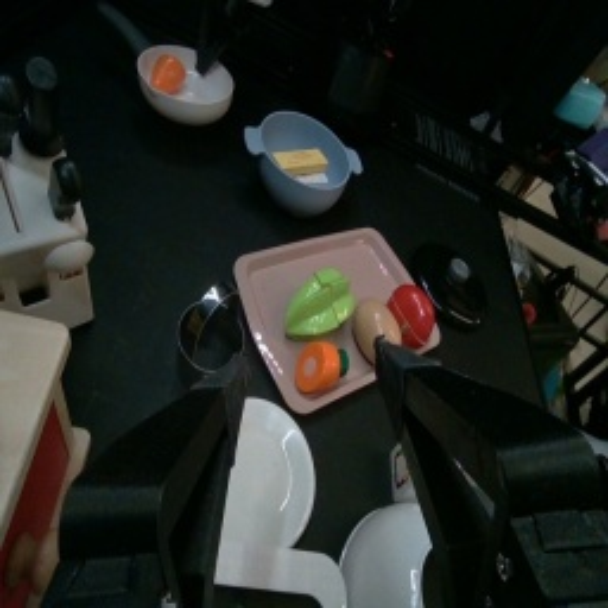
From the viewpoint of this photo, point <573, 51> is 0.65 m away.
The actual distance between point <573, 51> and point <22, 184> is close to 0.82 m.
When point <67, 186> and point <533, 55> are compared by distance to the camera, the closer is point <67, 186>.
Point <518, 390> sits 0.48 m from the camera.
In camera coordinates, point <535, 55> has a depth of 0.67 m.
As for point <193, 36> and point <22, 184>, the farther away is point <193, 36>.
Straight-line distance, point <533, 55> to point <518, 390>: 0.49 m.
